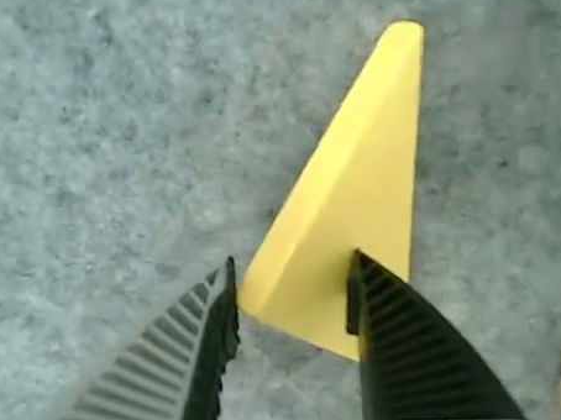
Which lies at the greater depth: pixel (184,378) or pixel (520,138)? Return JSON.
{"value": "pixel (520,138)"}
Which lies at the greater depth: pixel (396,110) or pixel (116,331)? Return JSON.
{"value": "pixel (116,331)"}
Checking: how far is pixel (79,32) from my camera right now in inches? A rough figure will do. Return JSON.
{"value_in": 4}
Let me know the depth of pixel (543,260). Measure in inches. A rough figure will do. Return JSON.
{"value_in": 5}
Report the depth value at pixel (467,235). Measure in inches. A rough figure will do. Return JSON.
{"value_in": 5}
How far apart, point to point, are pixel (79,32) and pixel (467,235) in inches? A rough figure will do. Return JSON.
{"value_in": 4}
